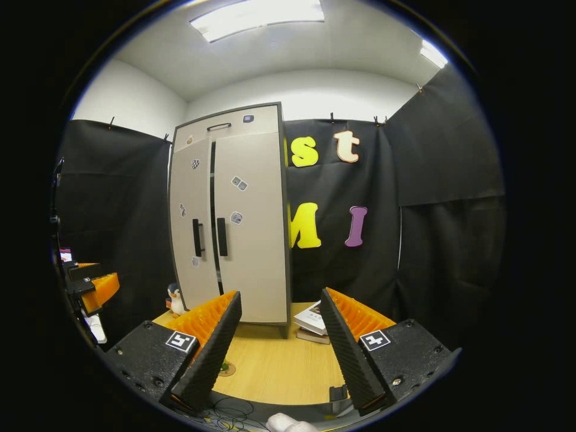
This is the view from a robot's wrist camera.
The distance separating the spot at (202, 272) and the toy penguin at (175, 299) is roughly 0.42 m.
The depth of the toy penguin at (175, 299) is 0.73 m.
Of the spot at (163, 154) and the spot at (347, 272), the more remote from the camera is the spot at (347, 272).
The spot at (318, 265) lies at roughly 1.11 m from the camera.
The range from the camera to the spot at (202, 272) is 0.59 m.
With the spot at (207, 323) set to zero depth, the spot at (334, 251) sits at 1.02 m.
